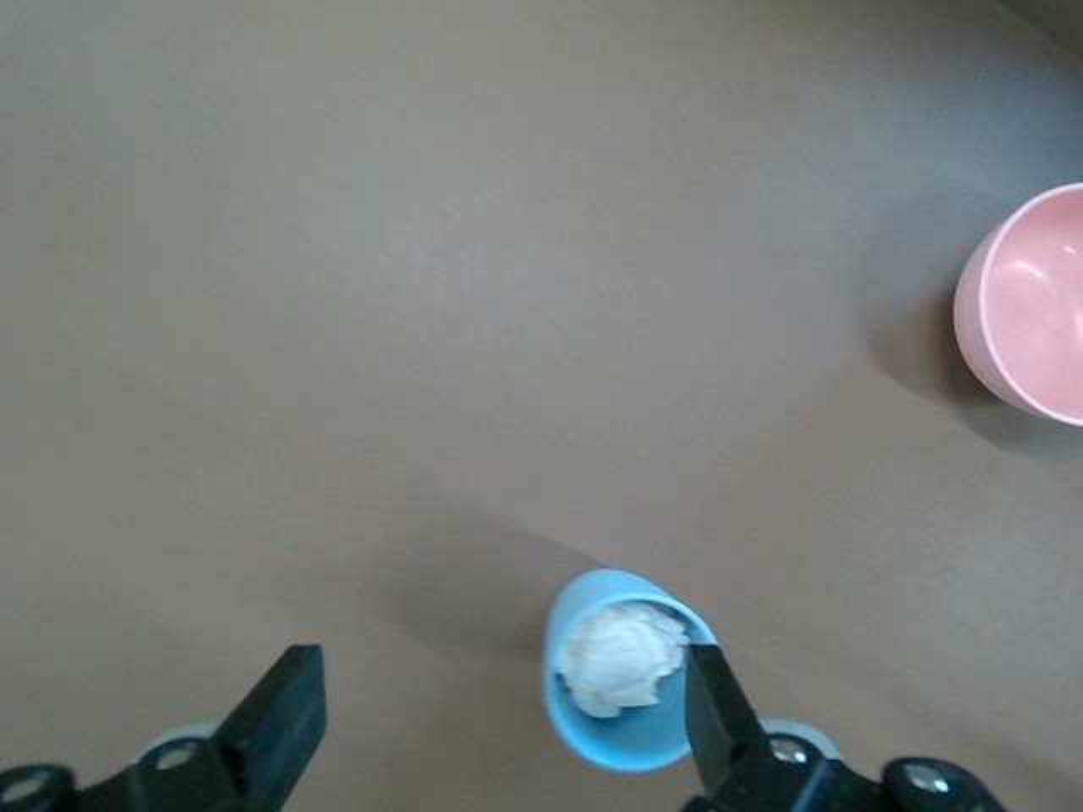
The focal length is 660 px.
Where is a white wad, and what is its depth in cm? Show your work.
Location: (623, 655)
Edge pixels: (585, 711), (653, 607)
Apparent size = √((653 − 585)² + (711 − 607)²) = 124 px
Physical size ≈ 6.0 cm
Depth = focal length × physical size ÷ apparent size = 660 × 6.0 ÷ 124 = 31.9 cm
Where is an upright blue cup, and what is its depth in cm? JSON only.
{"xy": [637, 740], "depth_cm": 30.4}
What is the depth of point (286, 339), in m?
0.376
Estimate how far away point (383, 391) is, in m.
0.379
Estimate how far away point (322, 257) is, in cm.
37.8
